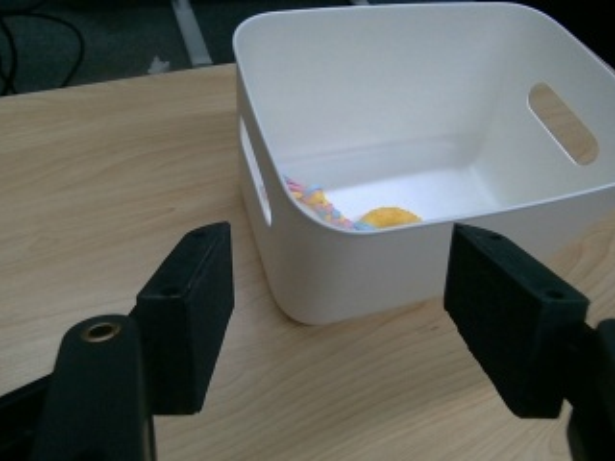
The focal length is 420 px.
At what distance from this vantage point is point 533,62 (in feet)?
1.142

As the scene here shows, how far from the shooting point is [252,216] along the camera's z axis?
323 millimetres

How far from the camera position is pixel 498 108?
1.276 ft

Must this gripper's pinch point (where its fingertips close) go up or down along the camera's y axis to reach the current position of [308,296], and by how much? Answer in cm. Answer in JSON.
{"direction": "down", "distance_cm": 3.4}

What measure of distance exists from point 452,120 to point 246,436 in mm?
339

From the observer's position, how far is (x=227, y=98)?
17.29 inches

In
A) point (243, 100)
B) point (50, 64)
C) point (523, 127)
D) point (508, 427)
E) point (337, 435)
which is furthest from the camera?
point (50, 64)

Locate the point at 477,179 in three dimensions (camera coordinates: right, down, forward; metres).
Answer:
(0.170, -0.051, 0.419)

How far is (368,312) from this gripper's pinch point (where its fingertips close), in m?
0.211

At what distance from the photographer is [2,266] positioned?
0.307 metres

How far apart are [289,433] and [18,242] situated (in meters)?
0.250

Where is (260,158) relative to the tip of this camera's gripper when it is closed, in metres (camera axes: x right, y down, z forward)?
(-0.033, -0.047, 0.113)

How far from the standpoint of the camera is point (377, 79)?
35.6 centimetres

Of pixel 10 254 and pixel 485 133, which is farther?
pixel 485 133

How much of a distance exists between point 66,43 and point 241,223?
146.8cm

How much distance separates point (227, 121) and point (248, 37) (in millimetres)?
158

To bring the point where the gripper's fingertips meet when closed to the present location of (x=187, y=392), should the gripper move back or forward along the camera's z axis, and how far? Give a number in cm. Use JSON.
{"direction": "back", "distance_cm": 3.9}

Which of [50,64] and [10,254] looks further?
[50,64]

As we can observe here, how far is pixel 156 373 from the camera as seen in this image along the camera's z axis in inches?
2.91

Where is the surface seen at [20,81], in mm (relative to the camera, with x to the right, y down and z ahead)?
(-914, -474, 1300)

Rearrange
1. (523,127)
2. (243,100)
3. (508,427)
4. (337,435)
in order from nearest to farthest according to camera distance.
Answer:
1. (243,100)
2. (337,435)
3. (508,427)
4. (523,127)

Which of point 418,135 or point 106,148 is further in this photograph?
point 418,135

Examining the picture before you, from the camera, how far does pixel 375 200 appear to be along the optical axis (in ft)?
1.264

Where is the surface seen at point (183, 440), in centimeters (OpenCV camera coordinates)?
(-7.9, 13.5, 26.5)

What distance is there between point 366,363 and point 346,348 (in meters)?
0.018

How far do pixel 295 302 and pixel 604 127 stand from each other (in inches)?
10.12

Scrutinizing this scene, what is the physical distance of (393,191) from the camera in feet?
1.298
